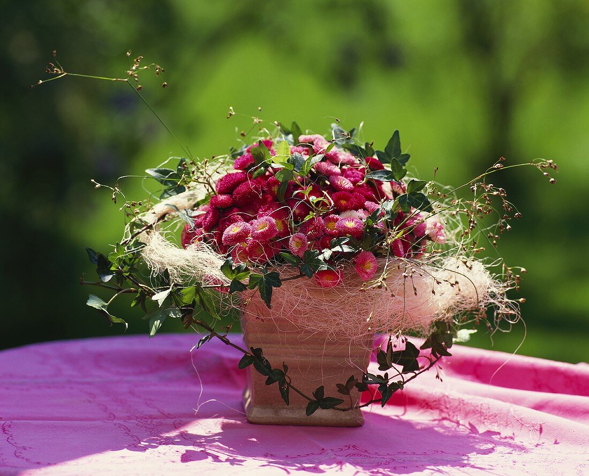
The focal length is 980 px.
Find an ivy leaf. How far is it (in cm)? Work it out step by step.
Location: (104, 310)
Endpoints: (88, 296), (126, 328)
Size in pixels = sqrt((126 - 88)^2 + (328 - 296)^2) = 50 px
Actual size ≈ 4.7 cm
Distance from the camera = focal length * actual size / size in pixels = 980 * 4.7 / 50 = 92.1 cm
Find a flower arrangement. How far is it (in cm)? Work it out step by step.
Location: (317, 251)
Endpoints: (88, 251), (519, 276)
Size in pixels = sqrt((519 - 88)^2 + (276 - 251)^2) = 432 px
Actual size ≈ 41.2 cm
Distance from the camera = focal length * actual size / size in pixels = 980 * 41.2 / 432 = 93.5 cm
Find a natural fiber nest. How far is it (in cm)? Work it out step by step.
Location: (342, 301)
Endpoints: (142, 254), (507, 304)
Size in pixels = sqrt((507 - 142)^2 + (304 - 254)^2) = 368 px
Actual size ≈ 34.6 cm
Distance from the camera = focal length * actual size / size in pixels = 980 * 34.6 / 368 = 92.1 cm
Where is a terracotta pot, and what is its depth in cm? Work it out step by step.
Location: (302, 373)
Endpoints: (243, 340), (359, 393)
Size in pixels = sqrt((359 - 243)^2 + (393 - 340)^2) = 128 px
Actual size ≈ 12.4 cm
Distance from the camera = focal length * actual size / size in pixels = 980 * 12.4 / 128 = 94.9 cm
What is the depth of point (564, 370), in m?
1.084
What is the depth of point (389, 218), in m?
0.901
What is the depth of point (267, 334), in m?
0.935
